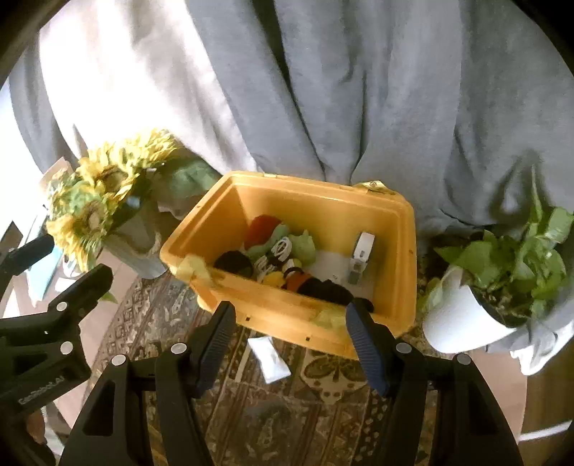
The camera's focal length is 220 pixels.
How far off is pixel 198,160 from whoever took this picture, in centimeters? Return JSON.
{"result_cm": 33.3}

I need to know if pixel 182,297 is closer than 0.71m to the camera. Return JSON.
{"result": true}

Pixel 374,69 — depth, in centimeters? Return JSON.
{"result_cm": 16.5}

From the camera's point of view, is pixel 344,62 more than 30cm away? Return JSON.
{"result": false}

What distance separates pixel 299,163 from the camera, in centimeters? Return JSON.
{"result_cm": 30.0}

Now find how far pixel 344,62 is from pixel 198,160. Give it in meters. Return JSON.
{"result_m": 0.273}

